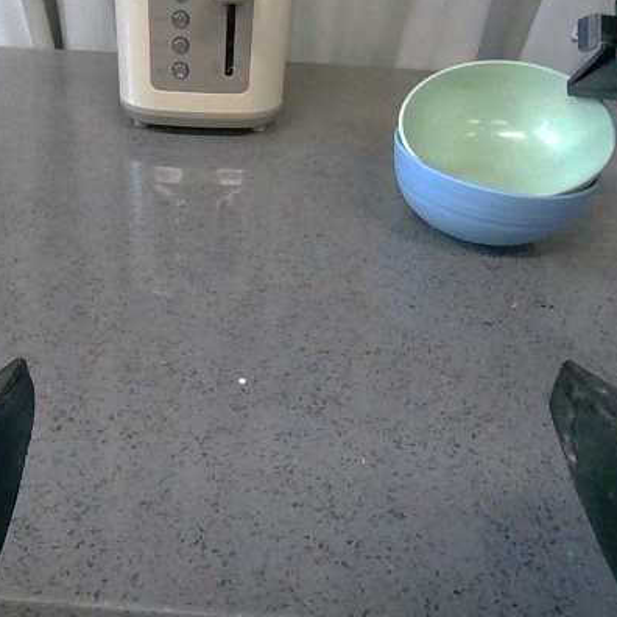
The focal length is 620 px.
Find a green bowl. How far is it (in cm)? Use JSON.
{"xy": [497, 125], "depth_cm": 45.1}
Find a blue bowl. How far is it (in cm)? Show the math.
Pixel: (472, 212)
Opposite edges: (398, 179), (574, 219)
Size in the image = sqrt((574 - 398)**2 + (219 - 179)**2) = 180 px
True size ~ 10.9 cm
Distance from the camera = focal length * true size / size in the image = 620 * 10.9 / 180 = 37.5 cm
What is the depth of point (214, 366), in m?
0.312
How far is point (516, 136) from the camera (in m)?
0.448
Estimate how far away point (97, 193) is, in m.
0.465
